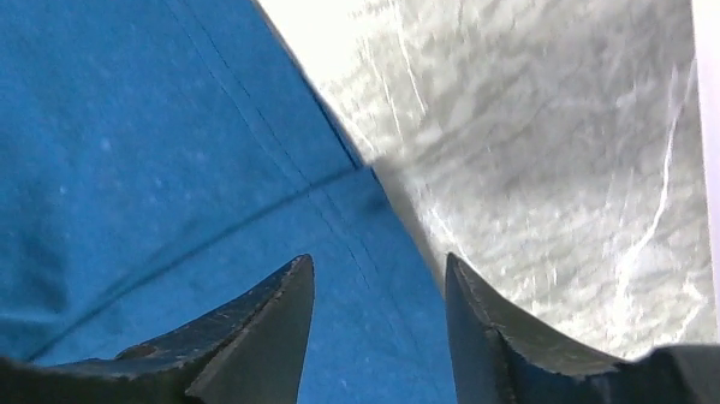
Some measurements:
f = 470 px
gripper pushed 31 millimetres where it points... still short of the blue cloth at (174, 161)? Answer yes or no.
Yes
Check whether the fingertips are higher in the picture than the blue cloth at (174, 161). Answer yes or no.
No
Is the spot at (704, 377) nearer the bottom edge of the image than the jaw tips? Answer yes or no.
Yes
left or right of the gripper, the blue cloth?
Left
